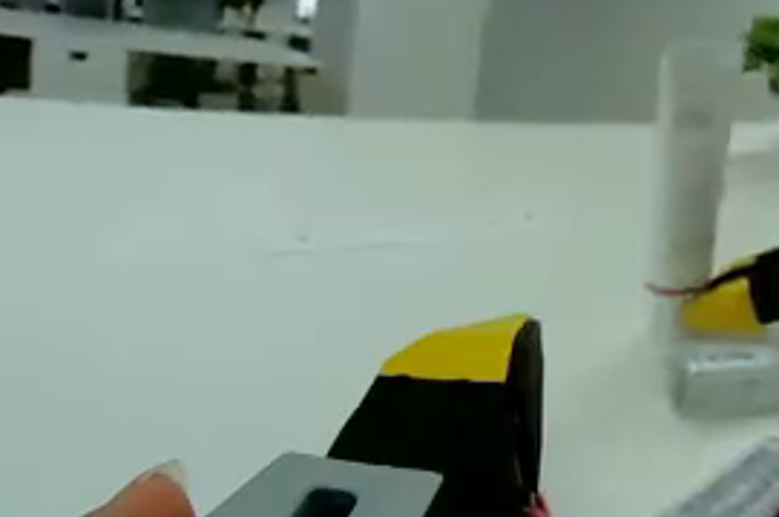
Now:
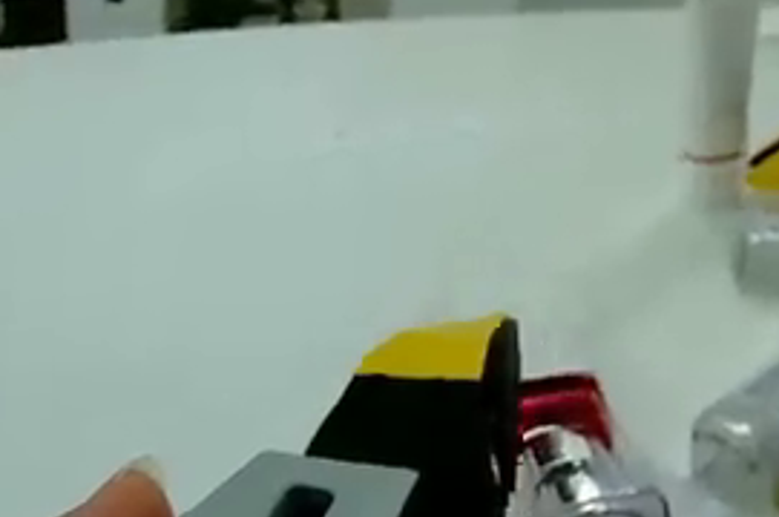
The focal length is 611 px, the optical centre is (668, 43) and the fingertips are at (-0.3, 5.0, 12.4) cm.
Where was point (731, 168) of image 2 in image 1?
[678, 298]
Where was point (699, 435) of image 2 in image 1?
out of view
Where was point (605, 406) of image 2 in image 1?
out of view
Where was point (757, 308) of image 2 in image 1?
[694, 433]
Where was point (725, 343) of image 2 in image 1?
[662, 466]
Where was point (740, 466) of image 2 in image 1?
out of view
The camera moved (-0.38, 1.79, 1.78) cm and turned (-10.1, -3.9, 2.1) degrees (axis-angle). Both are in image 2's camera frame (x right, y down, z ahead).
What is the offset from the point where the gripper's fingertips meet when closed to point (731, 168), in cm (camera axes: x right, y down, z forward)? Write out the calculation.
In image 1: (678, 298)
Lens distortion: too large to triangulate
Depth: about 35.7 cm
Right of the camera: about 3.8 cm
Down from the camera: about 7.4 cm
Offset = (right, down, depth) - fingertips = (3.8, 7.4, 35.7) - (-0.3, 5.0, 12.4) = (4.1, 2.4, 23.3) cm
Would closing now pinch that exact spot? no
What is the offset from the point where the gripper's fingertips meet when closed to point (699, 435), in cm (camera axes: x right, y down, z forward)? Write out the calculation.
In image 1: out of view, so can't triangulate
Depth: about 15.1 cm
Right of the camera: about 0.9 cm
Down from the camera: about 11.4 cm
Offset = (right, down, depth) - fingertips = (0.9, 11.4, 15.1) - (-0.3, 5.0, 12.4) = (1.2, 6.4, 2.7) cm
Would closing now pinch that exact spot? no
